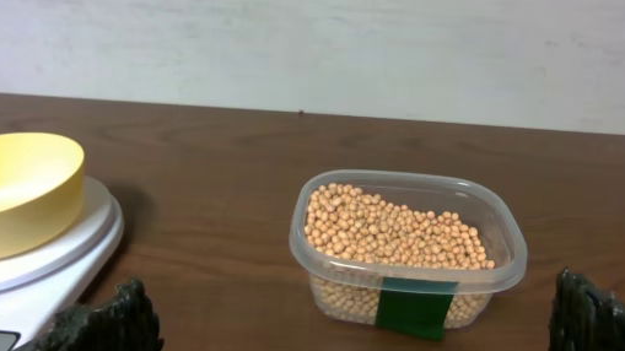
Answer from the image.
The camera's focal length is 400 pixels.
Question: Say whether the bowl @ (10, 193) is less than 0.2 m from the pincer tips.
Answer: nope

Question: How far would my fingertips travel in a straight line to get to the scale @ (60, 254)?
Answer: Estimated at 0.273 m.

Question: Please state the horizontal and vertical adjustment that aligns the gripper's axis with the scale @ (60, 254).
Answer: It's 0.201 m to the left and 0.094 m down in the gripper's frame.

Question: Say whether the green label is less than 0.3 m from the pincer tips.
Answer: yep

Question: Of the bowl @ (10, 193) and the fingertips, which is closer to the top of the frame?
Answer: The bowl @ (10, 193) is closer to the top edge than the fingertips.

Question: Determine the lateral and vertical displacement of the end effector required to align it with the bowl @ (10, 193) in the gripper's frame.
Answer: In the end effector's frame, pointing the fingers straight at the bowl @ (10, 193) calls for a shift of 0.274 m to the left and 0.074 m down.

